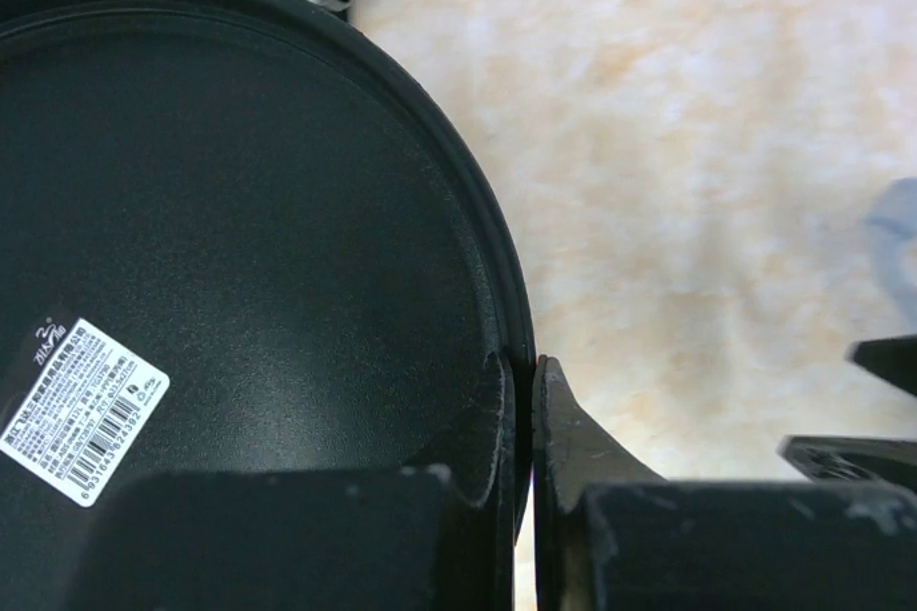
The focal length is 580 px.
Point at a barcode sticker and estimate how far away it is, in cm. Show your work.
Pixel: (88, 405)
Opposite edges: (40, 477), (125, 346)
Span in the image = √((125 - 40)² + (477 - 346)²) = 156 px
Real span ≈ 4.4 cm
Depth = focal length · real span / span in the image = 580 · 4.4 / 156 = 16.4 cm
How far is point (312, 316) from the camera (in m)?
0.158
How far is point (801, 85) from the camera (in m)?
0.488
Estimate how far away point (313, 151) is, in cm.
15.6
